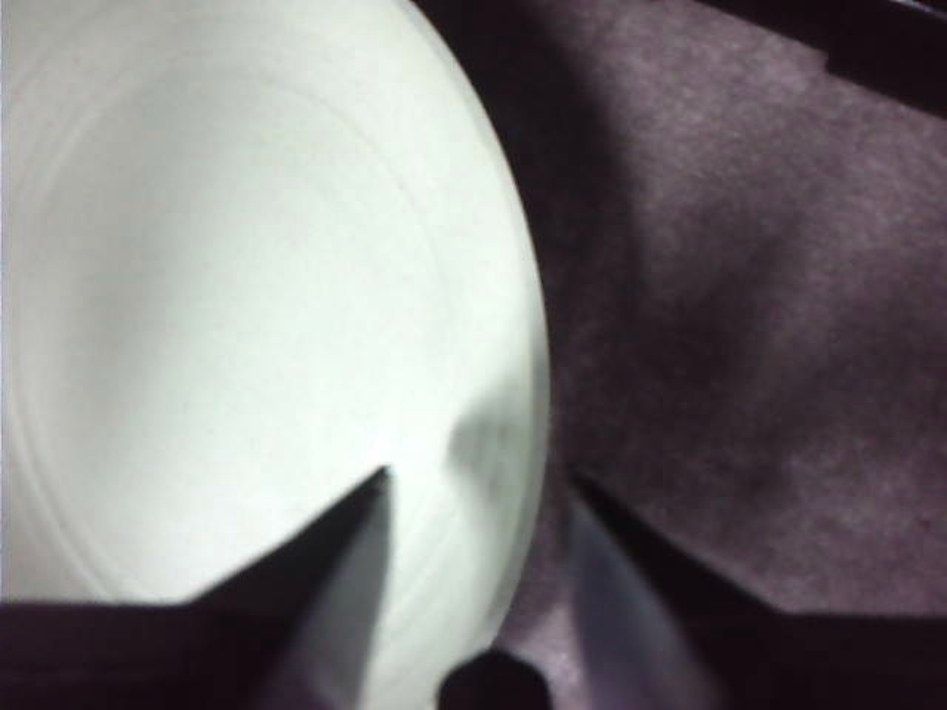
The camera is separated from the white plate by 16.4cm.
